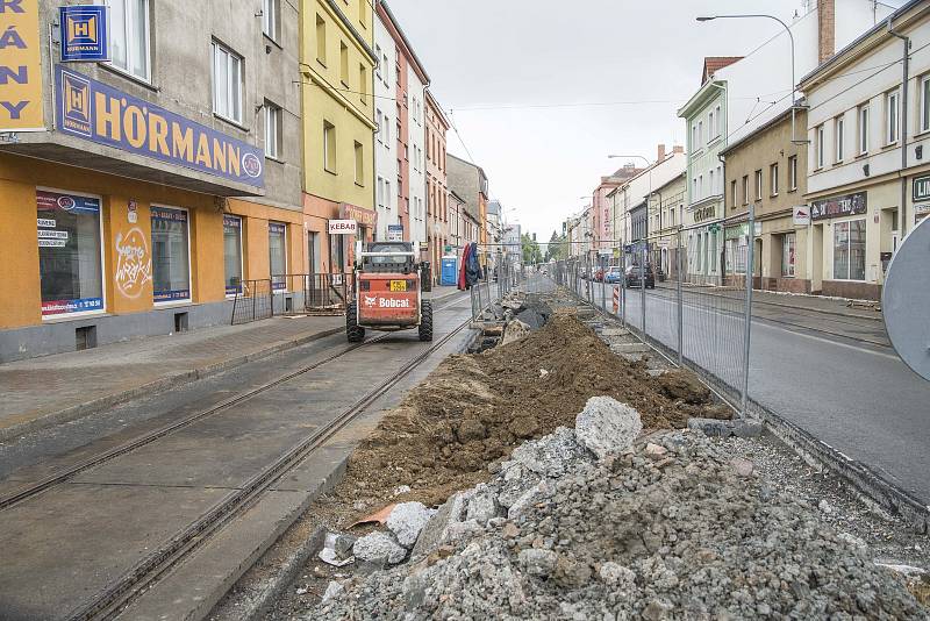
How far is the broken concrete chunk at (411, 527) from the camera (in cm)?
439.8
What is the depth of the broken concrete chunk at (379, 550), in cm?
421.5
